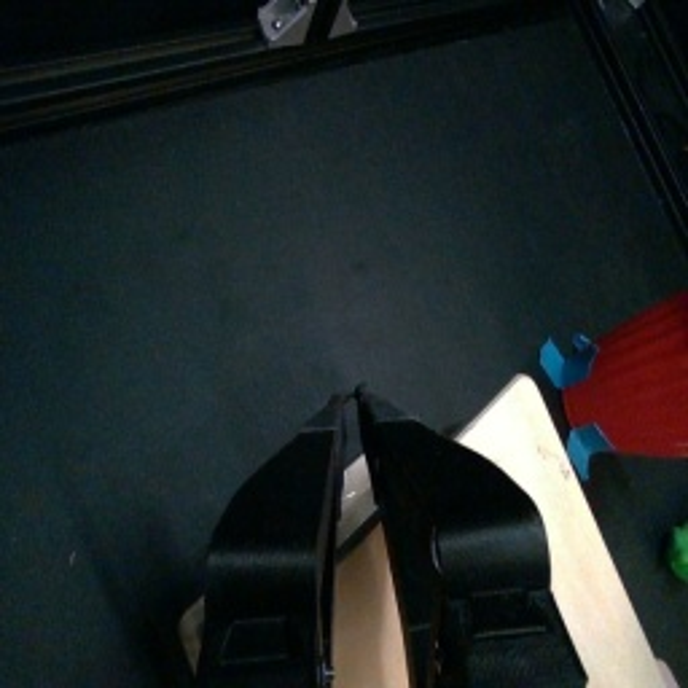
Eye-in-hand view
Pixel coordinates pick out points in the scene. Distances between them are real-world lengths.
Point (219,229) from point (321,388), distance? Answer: About 9 cm.
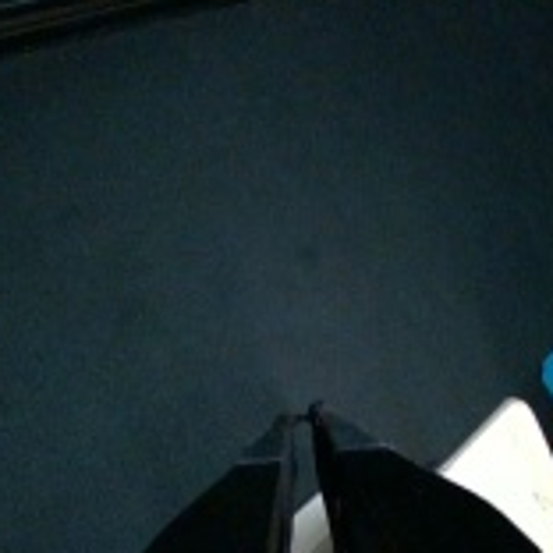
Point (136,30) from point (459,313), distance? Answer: About 20 cm.
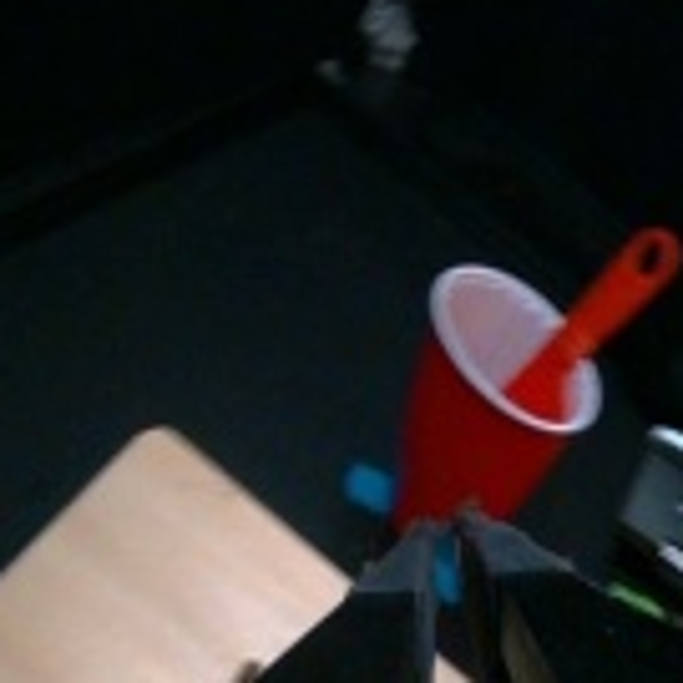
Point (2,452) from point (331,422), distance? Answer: About 17 cm.
